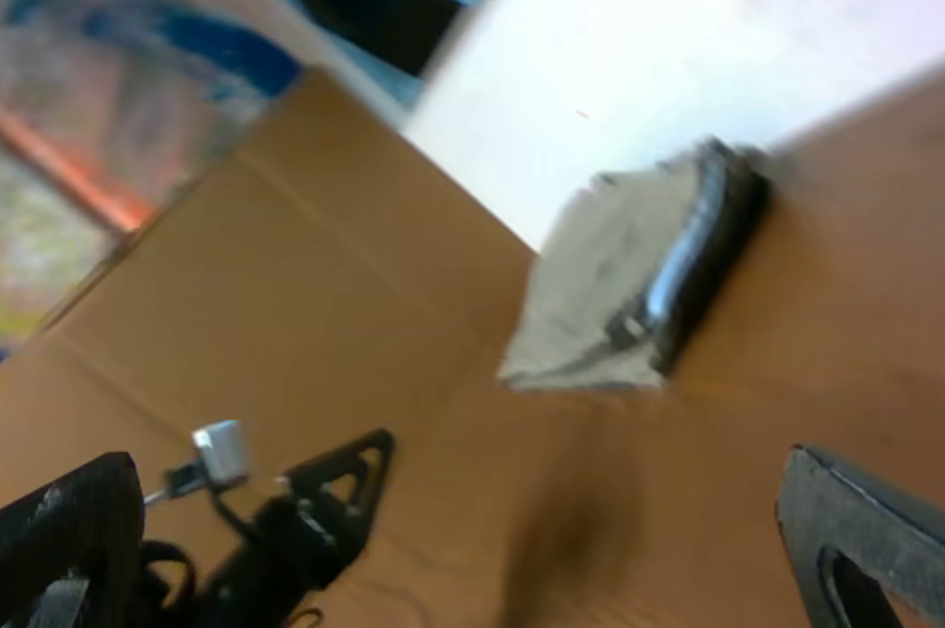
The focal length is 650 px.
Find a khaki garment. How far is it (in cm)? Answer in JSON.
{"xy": [623, 299], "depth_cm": 58.4}
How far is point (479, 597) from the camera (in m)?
0.555
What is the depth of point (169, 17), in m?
1.014
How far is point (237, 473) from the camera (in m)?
0.430
